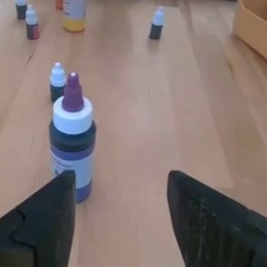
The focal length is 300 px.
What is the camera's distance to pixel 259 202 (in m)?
0.279

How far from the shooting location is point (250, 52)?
0.482 meters

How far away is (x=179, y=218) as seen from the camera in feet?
0.332

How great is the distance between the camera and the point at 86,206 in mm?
250

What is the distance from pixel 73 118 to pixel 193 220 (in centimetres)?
12.5

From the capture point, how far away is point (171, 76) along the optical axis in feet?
1.340

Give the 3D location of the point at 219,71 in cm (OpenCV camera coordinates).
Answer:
(11.6, -8.5, 43.2)

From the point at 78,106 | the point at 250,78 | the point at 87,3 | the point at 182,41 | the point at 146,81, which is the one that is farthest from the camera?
the point at 87,3

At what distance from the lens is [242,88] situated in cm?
40.8

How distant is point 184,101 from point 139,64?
91mm

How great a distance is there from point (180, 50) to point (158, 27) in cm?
4.9

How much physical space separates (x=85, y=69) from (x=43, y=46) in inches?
3.31

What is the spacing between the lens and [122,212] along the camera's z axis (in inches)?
9.87

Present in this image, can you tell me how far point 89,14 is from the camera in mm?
521

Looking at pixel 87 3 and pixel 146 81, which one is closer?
pixel 146 81

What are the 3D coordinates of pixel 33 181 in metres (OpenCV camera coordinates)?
(-0.089, 0.043, 0.259)

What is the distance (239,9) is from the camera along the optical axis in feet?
1.572

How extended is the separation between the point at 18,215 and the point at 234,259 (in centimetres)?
5.1

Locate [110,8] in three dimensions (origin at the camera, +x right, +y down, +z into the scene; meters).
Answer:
(-0.043, -0.227, 0.549)

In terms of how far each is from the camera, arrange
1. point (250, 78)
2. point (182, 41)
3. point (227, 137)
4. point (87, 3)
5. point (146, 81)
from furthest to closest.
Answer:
point (87, 3) → point (182, 41) → point (250, 78) → point (146, 81) → point (227, 137)

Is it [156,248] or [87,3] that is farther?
[87,3]

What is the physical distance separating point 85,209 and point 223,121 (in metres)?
0.194

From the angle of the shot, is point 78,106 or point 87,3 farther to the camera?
point 87,3
